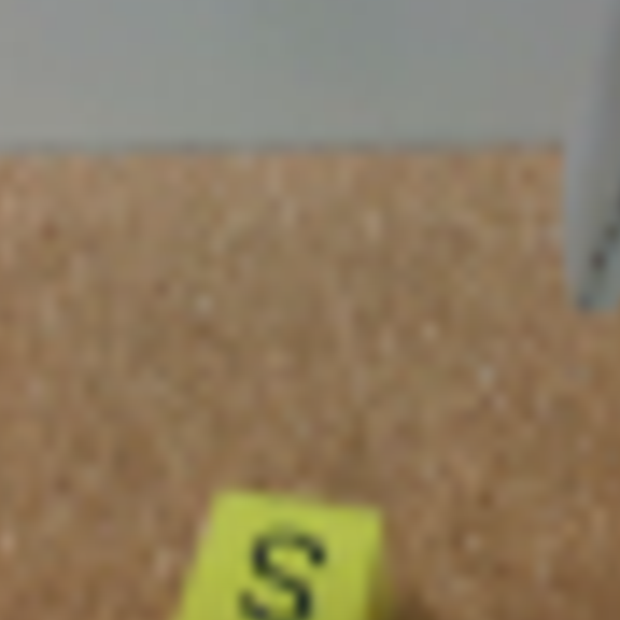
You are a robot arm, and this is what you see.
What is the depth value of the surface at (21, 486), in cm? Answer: The surface at (21, 486) sits about 34.2 centimetres away.
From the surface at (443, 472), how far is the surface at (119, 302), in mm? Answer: The distance is about 97 millimetres.
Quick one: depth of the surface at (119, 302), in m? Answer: 0.381 metres, roughly.
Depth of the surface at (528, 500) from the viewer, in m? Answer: About 0.336 metres.
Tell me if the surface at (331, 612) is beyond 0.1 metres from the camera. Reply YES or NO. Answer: YES
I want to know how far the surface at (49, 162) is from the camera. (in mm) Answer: The depth is 420 millimetres.
